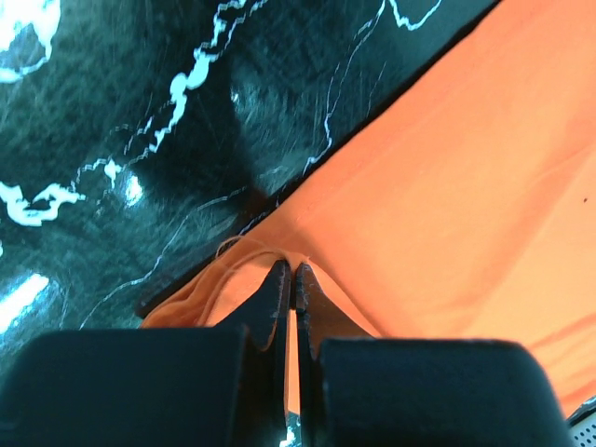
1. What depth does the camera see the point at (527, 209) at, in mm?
216 millimeters or so.
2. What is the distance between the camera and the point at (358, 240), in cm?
18.4 centimeters from the camera.
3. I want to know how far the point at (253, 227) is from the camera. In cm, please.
Close to 15.8 centimeters.
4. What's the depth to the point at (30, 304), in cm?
It's 14.3 centimeters away.
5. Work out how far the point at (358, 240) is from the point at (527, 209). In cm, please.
roughly 11.3 centimeters
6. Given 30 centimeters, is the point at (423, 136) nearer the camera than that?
Yes
